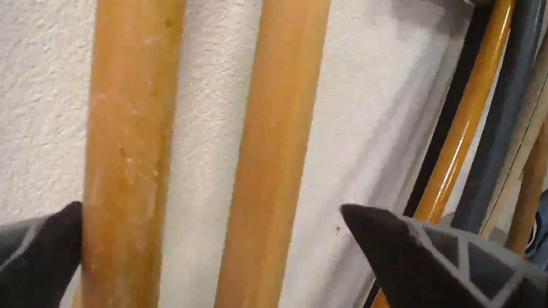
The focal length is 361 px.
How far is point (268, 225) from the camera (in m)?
0.152
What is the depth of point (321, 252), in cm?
43.9
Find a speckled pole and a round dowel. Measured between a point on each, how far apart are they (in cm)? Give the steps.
Speckled pole: pixel (131, 108), depth ≈ 8.4 cm
Round dowel: pixel (270, 108), depth ≈ 15.1 cm
Offset across the image ≈ 4.0 cm
Depth offset = 15.1 − 8.4 = 6.7 cm
Straight-line distance = √(offset across the image² + depth offset²) = √(4.0² + 6.7²) = 7.8 cm
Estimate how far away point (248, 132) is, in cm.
15.5
